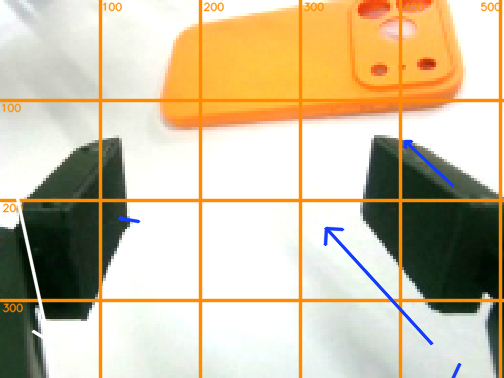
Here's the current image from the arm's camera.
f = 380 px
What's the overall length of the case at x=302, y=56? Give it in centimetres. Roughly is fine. Approx. 15cm.
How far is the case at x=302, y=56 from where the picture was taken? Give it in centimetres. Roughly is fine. Approx. 20cm.
